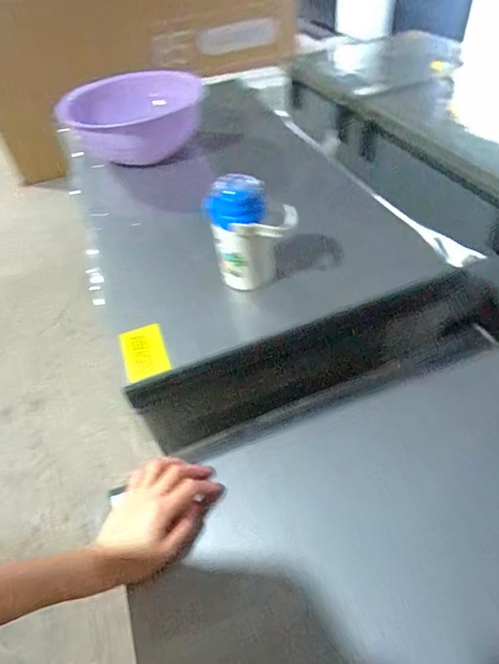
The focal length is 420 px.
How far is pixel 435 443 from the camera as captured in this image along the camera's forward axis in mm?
567

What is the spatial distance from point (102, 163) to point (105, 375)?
2.936 feet

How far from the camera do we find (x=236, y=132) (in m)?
1.090

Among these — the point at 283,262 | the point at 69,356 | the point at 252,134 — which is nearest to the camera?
the point at 283,262

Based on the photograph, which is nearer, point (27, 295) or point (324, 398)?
point (324, 398)

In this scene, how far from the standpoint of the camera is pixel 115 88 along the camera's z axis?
1131mm

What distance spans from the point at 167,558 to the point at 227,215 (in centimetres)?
44.6

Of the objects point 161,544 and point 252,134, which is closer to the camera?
point 161,544

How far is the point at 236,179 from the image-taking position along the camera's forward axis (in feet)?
1.995

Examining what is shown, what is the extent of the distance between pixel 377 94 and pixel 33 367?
1.666 metres

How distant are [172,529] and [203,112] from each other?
944 mm

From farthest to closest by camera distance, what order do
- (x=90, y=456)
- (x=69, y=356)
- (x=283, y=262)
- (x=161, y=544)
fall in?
1. (x=69, y=356)
2. (x=90, y=456)
3. (x=283, y=262)
4. (x=161, y=544)

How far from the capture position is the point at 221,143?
1077 millimetres

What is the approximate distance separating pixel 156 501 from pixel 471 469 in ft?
1.377

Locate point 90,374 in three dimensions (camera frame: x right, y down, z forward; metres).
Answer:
(-0.653, 0.173, 1.722)

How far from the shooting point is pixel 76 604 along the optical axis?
0.526m

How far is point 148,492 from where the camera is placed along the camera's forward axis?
43.7 cm

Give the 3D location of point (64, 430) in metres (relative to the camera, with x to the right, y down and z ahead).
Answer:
(-0.708, 0.379, 1.606)

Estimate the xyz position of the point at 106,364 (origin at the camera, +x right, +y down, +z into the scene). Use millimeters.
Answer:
(-580, 134, 1700)

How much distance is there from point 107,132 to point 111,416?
1132 mm

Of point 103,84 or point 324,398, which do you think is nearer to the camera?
point 324,398

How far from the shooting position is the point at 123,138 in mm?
970

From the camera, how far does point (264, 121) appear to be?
110.7 cm
